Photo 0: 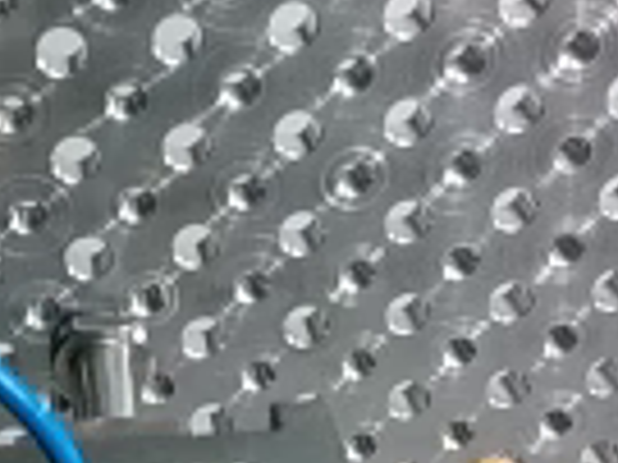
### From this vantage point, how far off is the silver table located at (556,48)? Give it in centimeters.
approx. 26.0 centimetres

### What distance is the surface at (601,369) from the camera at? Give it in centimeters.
approx. 29.6 centimetres

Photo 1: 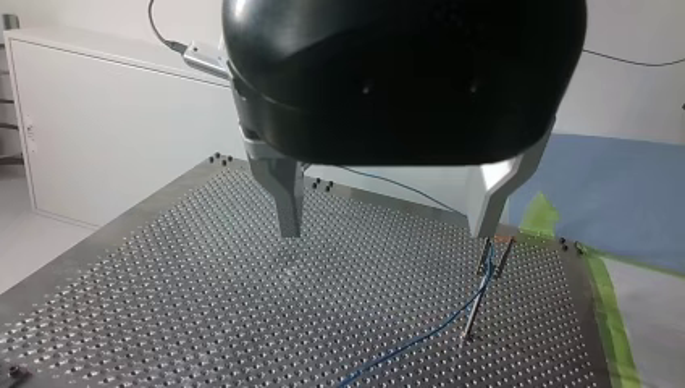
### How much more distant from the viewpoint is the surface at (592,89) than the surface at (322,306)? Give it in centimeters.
approx. 75.2 centimetres

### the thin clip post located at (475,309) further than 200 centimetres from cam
no

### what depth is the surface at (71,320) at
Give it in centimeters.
approx. 60.8 centimetres

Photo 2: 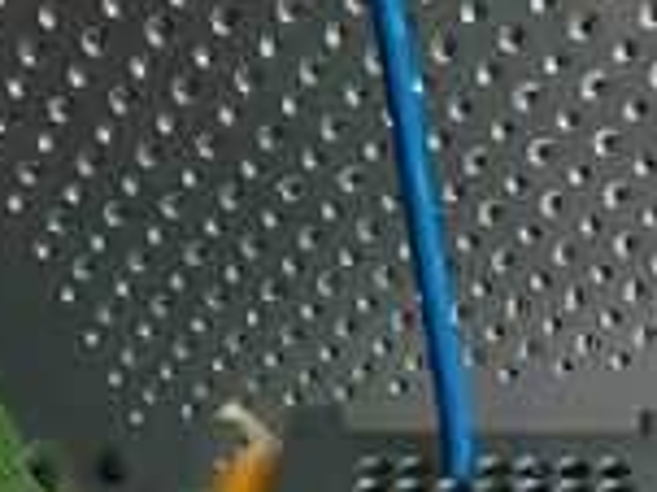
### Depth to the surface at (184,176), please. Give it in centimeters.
approx. 41.6 centimetres

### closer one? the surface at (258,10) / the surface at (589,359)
the surface at (258,10)

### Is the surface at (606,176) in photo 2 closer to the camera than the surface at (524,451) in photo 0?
no

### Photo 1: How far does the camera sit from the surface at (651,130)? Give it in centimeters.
approx. 148.0 centimetres

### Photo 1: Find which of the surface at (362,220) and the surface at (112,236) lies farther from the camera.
the surface at (362,220)

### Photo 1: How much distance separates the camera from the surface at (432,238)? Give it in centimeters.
approx. 94.5 centimetres

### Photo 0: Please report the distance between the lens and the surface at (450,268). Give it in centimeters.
approx. 27.7 centimetres

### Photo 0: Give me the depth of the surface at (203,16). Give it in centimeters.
approx. 24.3 centimetres

